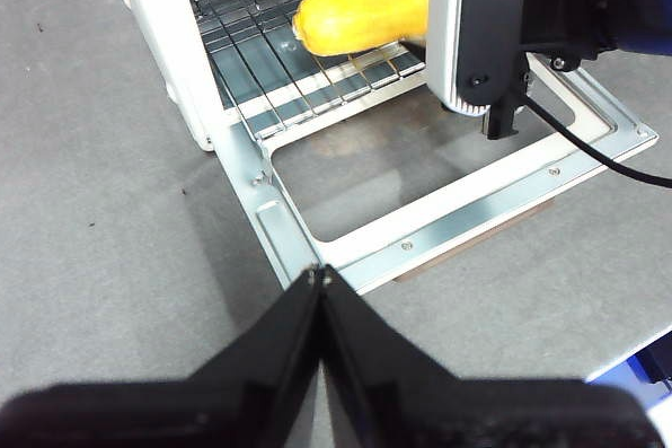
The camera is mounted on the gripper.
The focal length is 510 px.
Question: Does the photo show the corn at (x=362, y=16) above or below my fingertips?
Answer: In the photo, the corn at (x=362, y=16) is above the fingertips.

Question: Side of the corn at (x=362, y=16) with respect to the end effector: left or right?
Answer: Right!

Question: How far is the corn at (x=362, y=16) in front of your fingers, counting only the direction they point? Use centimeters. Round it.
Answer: That'd be 23 cm.

